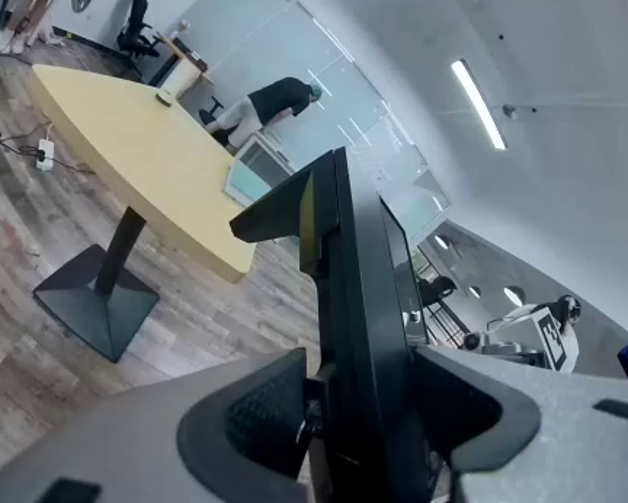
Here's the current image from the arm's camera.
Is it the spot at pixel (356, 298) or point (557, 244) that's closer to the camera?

the spot at pixel (356, 298)

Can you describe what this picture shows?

A tilted wrist-camera view of a room with a wood-look floor, a light yellow table on a black pedestal, a black object between the gripper jaws, and a person bending over near a glass wall.

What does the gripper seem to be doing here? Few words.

Holding a black object

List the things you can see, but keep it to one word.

Table

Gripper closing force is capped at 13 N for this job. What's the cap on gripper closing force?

The gripper closing force is capped at 13 N.

